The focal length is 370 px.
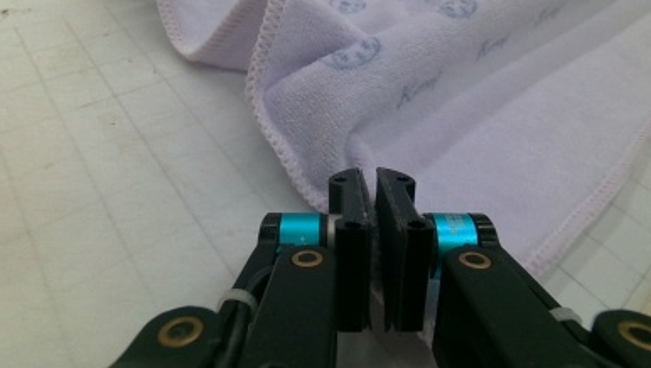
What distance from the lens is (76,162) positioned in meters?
0.122

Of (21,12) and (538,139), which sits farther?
(21,12)

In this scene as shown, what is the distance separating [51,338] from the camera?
88 mm

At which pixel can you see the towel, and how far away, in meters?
[479, 108], 0.159 meters

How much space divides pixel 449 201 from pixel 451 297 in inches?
1.98

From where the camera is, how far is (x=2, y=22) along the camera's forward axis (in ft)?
0.564

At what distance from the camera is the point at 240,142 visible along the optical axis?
134mm

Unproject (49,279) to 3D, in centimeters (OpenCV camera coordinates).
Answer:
(-7.3, 2.5, 9.7)

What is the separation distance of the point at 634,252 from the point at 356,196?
99 mm

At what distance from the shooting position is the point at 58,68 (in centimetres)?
15.3

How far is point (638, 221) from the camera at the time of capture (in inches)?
4.88

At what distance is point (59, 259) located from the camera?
101 millimetres

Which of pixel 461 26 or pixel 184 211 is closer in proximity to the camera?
pixel 184 211

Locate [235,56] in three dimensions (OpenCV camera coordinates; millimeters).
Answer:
(-38, -53, 154)

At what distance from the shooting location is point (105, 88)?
0.147 m

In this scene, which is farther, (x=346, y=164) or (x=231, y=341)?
(x=346, y=164)

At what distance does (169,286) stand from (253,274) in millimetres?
37

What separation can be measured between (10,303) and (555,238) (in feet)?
0.516
